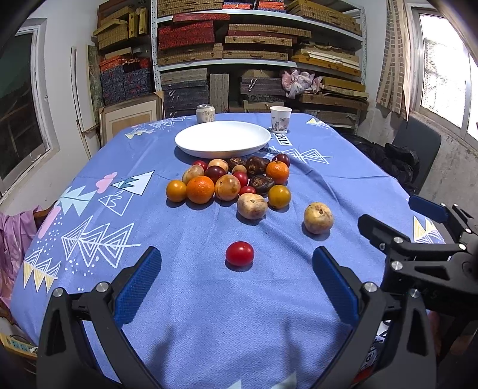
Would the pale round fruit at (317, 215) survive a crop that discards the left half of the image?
Yes

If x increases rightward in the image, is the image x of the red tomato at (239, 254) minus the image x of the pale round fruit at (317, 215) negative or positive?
Negative

